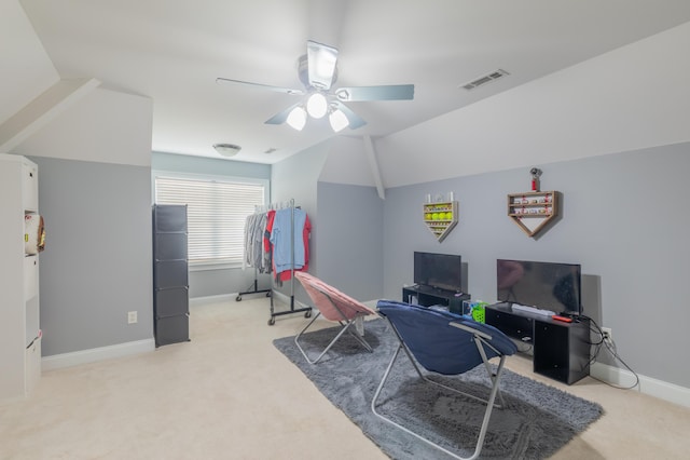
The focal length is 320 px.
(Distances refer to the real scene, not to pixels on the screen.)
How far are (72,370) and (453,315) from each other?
3393mm

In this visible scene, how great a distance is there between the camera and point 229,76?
2.50 m

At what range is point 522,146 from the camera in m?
3.15

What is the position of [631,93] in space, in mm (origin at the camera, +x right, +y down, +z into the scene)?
(2059, -981, 2301)

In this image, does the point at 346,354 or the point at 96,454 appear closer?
the point at 96,454

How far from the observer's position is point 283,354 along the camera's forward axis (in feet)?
10.7

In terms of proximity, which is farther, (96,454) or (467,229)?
(467,229)

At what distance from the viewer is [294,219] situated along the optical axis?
14.6 feet

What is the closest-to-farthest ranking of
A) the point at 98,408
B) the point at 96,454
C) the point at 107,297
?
the point at 96,454 → the point at 98,408 → the point at 107,297

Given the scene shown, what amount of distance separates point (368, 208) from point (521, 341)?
2.70 meters

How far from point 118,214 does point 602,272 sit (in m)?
4.57

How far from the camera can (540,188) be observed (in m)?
3.17

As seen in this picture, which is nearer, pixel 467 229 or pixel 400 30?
pixel 400 30

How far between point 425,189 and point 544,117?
1.78 meters

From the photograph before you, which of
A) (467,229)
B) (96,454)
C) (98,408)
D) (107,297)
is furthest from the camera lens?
(467,229)

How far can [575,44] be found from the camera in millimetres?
2076

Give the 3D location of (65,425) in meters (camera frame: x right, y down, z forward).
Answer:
(-1.88, 1.32, 2.15)

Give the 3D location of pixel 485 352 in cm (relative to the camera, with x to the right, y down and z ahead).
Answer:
(89, 77, 202)

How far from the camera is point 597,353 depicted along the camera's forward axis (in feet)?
9.10

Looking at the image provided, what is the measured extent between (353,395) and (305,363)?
724 mm

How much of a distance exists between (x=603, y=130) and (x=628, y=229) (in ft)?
2.76

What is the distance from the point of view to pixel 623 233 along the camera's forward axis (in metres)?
2.66

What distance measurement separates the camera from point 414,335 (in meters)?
2.17
